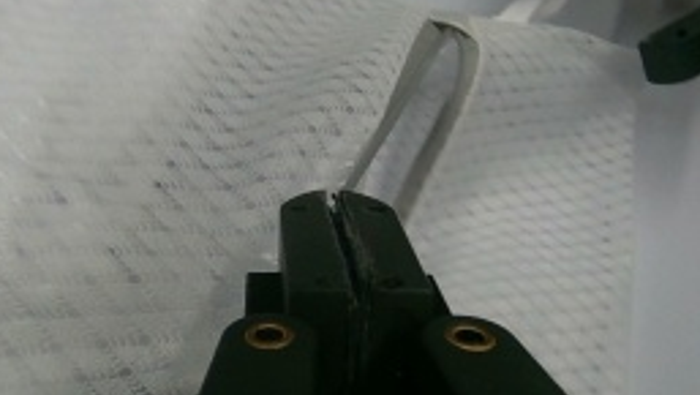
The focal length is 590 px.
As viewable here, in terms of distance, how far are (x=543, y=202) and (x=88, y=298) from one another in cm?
16.1

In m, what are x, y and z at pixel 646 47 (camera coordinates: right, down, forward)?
(0.104, -0.053, 0.222)

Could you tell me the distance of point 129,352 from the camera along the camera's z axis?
166 mm

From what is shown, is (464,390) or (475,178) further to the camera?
(475,178)

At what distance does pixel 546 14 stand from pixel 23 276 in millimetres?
253

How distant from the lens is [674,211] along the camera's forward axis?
0.23 m

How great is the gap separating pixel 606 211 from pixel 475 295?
0.216 feet

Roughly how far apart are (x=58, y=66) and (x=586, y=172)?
206 mm

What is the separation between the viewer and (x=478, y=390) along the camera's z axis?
6.7cm

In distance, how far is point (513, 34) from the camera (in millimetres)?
230

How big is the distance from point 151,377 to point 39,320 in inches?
1.54

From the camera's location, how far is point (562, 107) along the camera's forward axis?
23.6 cm

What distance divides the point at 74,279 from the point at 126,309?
0.066 ft

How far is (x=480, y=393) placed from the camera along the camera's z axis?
2.61 inches

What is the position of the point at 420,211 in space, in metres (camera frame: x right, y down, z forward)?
(0.024, 0.005, 0.210)

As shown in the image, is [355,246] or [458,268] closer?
[355,246]

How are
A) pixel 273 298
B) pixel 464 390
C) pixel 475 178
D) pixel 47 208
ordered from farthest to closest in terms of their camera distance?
1. pixel 475 178
2. pixel 47 208
3. pixel 273 298
4. pixel 464 390

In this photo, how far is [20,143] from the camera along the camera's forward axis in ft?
0.66

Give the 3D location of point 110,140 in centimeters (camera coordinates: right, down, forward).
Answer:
(-8.6, -2.1, 20.5)

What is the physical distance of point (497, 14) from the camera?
0.29 meters

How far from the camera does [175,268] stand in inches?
7.18

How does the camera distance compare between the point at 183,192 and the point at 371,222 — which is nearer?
the point at 371,222

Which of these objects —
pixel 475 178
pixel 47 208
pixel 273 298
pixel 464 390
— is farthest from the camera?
pixel 475 178
